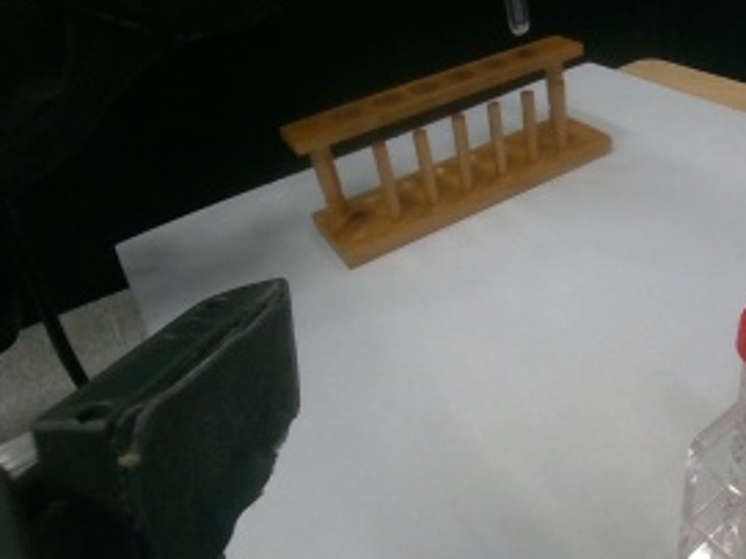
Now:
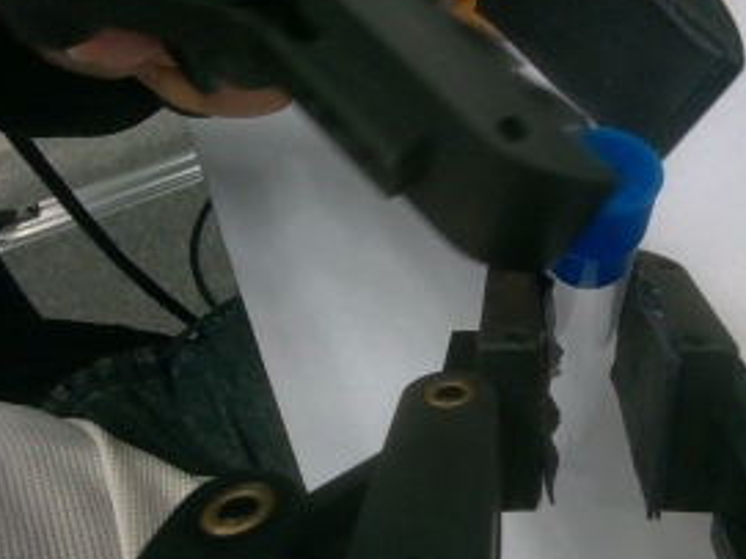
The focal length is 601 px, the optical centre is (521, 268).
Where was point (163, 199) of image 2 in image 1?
hidden
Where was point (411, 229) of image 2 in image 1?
[327, 394]
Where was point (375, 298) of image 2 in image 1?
[299, 449]
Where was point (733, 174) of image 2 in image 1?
[570, 318]
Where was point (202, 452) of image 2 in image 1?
out of view
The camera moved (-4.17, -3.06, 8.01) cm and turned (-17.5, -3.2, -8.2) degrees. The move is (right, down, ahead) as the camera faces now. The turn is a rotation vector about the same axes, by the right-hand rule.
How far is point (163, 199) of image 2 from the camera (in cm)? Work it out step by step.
Same point in image 1: hidden, so can't triangulate
Estimated depth ≈ 115.3 cm
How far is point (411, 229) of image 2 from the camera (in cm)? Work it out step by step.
Same point in image 1: (327, 394)
Lens distortion: small
Without the rotation = (327, 394) rotated by (17.5, 3.2, 8.2) degrees = (363, 183)
Parallax in x = 363 - 411 = -48 px
Pixels from centre = 363 - 521 = -158 px
Depth = (focal length × move right - pixels from centre × move ahead) / parallax = (601 × (-4.17) - (-158) × 8.01) / (-48) = (-2506.17 - (-1265.58)) / (-48) = -1240.59 / (-48) = 25.8 cm
